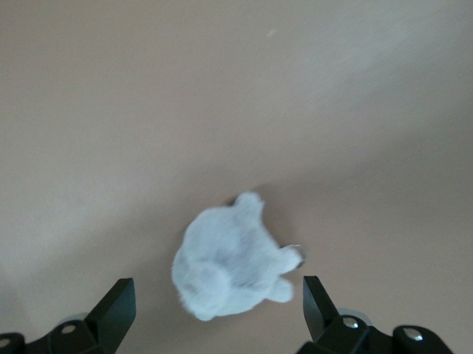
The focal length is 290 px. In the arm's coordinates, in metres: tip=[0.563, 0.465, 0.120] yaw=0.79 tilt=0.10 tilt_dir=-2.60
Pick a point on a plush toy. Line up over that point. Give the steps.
Plush toy: pixel (229, 265)
Spot straight below the gripper: (235, 235)
Gap right in the image: about -0.005 m
Gap up in the image: about -0.026 m
Image right, in the arm's axes = (cos(yaw), sin(yaw)) = (cos(0.79), sin(0.79)) = (0.704, 0.710)
Image up, in the arm's axes = (-sin(yaw), cos(yaw)) = (-0.710, 0.704)
Move = gap right * image right + gap up * image up = -0.005 * (0.704, 0.710) + (-0.026) * (-0.710, 0.704) = (0.015, -0.022) m
Goal = tip + move = (0.563, 0.465) + (0.015, -0.022) = (0.578, 0.443) m
Distance to move = sqrt(0.015^2 + (-0.022)^2) = 0.027 m
Lined up already (within 0.02 m)? 0.027 >= 0.02, so no
